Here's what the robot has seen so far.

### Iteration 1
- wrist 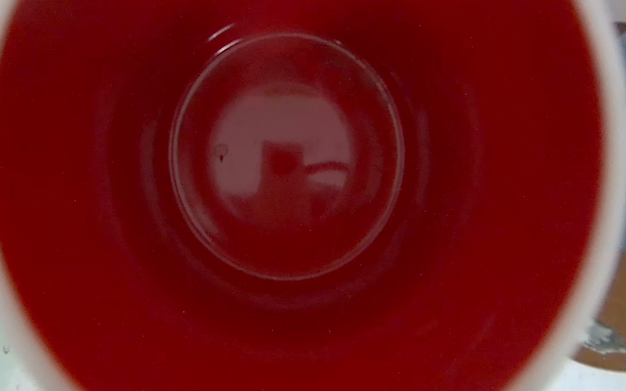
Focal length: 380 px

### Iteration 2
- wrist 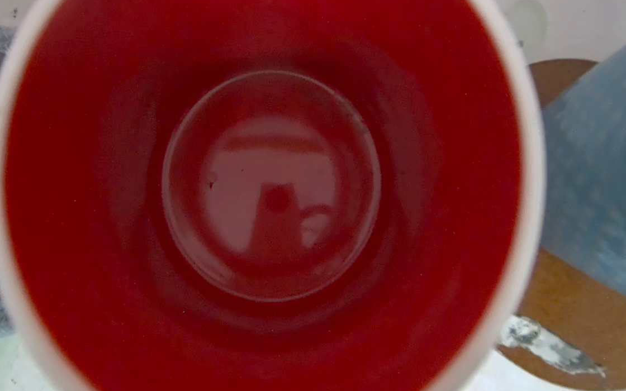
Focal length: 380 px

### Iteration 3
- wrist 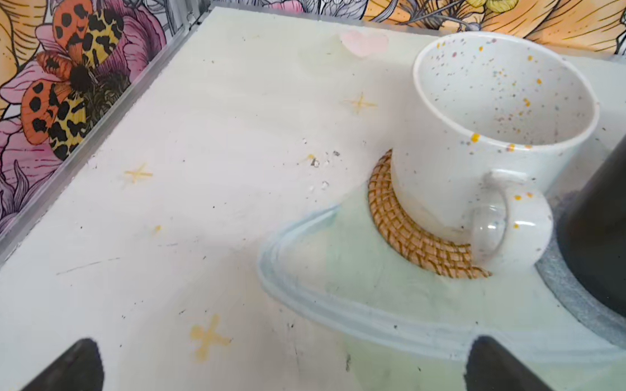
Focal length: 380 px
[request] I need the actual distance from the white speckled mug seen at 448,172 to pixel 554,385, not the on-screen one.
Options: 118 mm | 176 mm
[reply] 118 mm
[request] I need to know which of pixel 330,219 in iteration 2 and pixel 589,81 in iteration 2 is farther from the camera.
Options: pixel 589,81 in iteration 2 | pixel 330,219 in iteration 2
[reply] pixel 330,219 in iteration 2
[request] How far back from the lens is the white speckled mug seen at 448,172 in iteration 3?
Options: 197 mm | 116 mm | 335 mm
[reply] 197 mm
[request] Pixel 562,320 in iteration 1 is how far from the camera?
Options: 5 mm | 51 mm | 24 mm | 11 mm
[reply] 51 mm
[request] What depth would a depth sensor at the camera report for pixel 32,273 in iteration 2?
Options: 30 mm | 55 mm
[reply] 55 mm
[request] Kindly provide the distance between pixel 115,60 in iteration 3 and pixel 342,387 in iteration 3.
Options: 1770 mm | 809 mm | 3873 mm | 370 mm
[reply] 370 mm
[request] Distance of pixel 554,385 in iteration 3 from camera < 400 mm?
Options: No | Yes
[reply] Yes
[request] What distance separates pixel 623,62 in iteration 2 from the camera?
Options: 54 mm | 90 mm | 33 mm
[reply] 90 mm
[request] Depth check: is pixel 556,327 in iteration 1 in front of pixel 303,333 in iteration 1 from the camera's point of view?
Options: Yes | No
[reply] Yes
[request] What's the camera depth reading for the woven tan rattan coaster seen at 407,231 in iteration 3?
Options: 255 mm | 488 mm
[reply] 255 mm
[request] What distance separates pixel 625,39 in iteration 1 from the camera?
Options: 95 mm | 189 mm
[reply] 95 mm
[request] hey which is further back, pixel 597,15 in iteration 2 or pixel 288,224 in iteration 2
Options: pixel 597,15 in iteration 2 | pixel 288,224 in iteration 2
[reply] pixel 597,15 in iteration 2
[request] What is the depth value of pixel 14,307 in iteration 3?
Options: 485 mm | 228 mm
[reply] 228 mm
